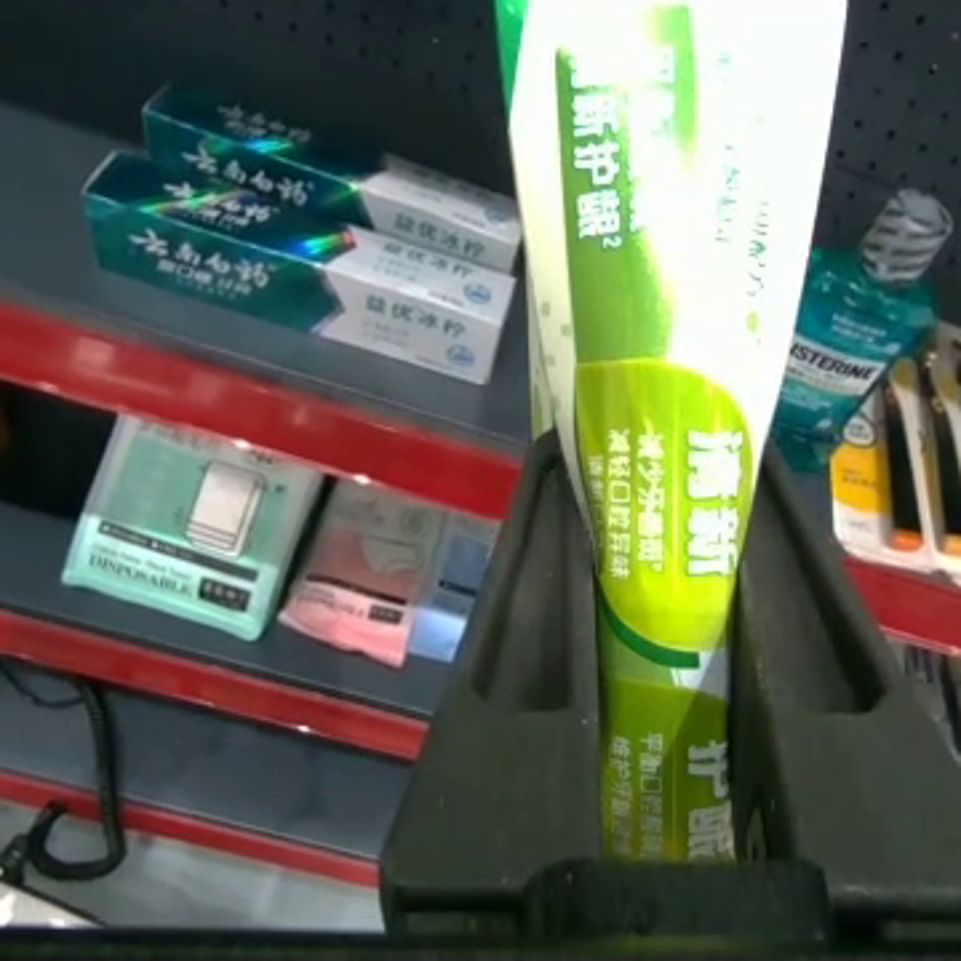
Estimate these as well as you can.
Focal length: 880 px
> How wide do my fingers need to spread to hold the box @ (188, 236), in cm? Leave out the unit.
5.9
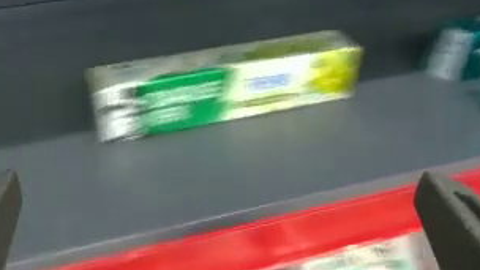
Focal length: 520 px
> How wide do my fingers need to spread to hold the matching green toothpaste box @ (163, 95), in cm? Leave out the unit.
5.8
